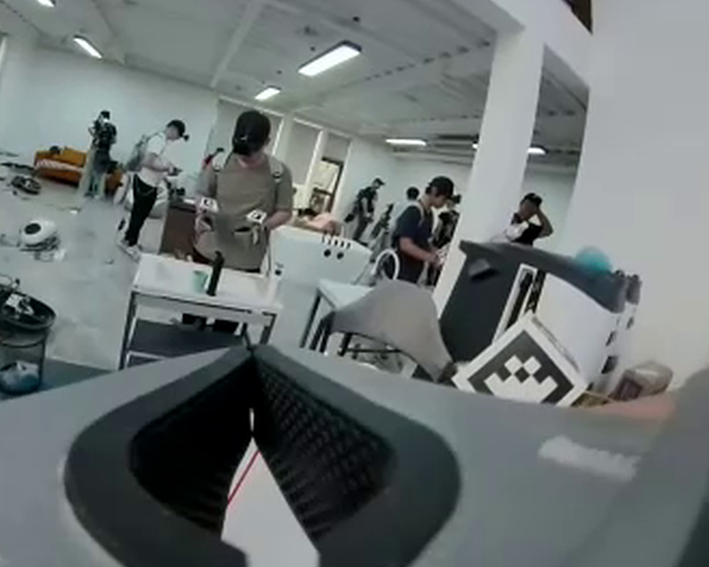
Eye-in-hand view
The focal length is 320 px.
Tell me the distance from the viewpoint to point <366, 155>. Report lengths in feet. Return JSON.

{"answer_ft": 15.7}

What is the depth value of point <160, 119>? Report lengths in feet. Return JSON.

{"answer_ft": 13.0}

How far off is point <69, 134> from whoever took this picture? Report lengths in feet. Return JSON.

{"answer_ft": 11.0}

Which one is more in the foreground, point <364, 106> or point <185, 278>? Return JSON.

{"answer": "point <185, 278>"}

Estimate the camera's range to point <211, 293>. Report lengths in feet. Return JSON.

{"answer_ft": 4.6}

